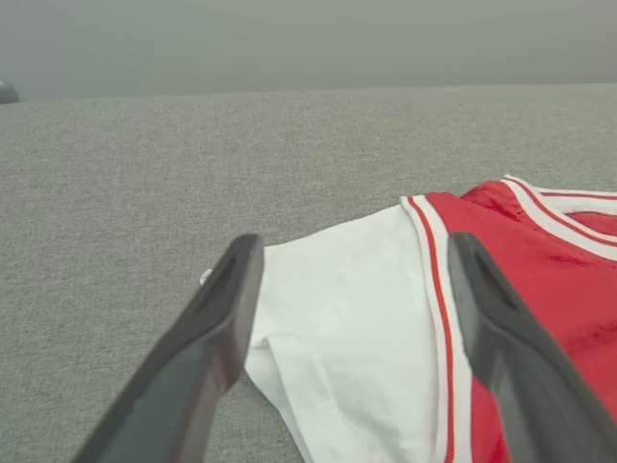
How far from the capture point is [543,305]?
236 millimetres

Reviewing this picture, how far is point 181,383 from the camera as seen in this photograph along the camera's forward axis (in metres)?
0.07

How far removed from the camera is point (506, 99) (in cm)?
40.2

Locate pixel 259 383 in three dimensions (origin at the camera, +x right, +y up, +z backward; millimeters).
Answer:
(-21, -67, -209)

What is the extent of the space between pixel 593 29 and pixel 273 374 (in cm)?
67.2

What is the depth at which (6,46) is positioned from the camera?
56.4 cm

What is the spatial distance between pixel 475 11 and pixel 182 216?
500mm

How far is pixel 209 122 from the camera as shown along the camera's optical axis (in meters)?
0.35

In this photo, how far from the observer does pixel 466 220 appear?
0.27m

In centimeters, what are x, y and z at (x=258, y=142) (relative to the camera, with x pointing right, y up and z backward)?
(-3.5, 6.3, -33.0)

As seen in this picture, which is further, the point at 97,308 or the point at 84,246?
the point at 84,246

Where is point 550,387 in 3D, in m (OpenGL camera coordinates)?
(0.035, -0.023, -0.066)

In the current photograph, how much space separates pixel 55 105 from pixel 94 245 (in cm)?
17.9

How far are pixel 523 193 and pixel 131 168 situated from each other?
250 mm

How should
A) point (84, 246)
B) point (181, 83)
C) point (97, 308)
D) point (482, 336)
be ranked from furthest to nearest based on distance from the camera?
point (181, 83), point (84, 246), point (97, 308), point (482, 336)

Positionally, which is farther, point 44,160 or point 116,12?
point 116,12

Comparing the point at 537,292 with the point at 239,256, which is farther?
the point at 537,292

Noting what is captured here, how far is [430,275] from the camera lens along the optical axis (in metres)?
0.25

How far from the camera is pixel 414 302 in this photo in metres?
0.24

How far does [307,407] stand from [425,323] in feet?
0.24

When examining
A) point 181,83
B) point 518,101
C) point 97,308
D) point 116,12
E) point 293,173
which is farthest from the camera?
point 181,83

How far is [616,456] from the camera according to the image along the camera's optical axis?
5.7 cm

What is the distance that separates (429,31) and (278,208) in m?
0.44
